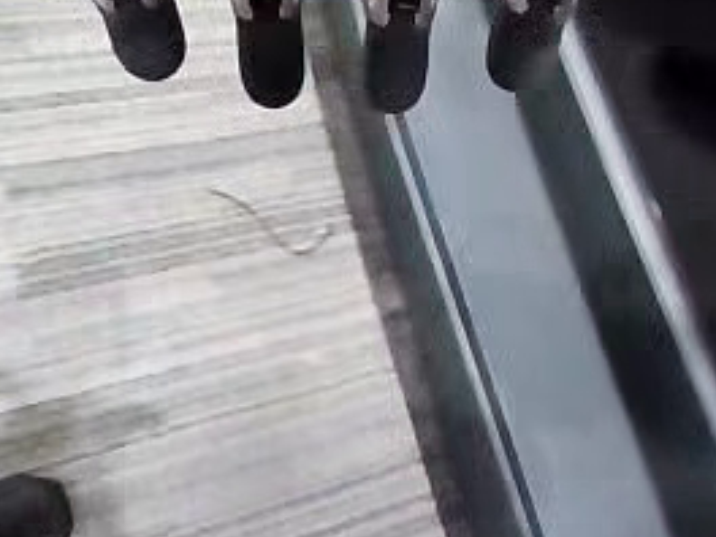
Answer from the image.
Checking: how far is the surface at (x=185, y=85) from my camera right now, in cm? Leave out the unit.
66.9
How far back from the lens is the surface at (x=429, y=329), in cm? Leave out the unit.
59.6
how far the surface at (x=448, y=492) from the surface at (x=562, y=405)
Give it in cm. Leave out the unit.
15.1
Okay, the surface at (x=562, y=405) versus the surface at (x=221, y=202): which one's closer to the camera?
surface at (x=562, y=405)
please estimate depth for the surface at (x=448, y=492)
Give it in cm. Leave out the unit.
63.7
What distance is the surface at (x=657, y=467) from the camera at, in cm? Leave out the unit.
53.5
